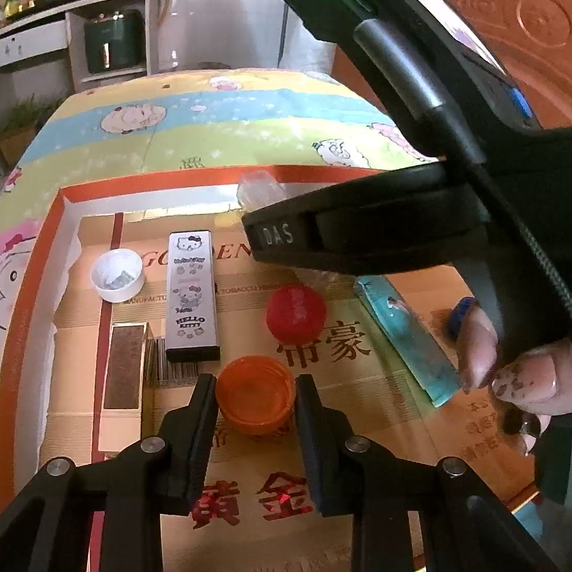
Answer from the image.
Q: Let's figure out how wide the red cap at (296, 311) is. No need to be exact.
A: 3cm.
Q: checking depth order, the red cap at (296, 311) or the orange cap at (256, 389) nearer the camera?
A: The orange cap.
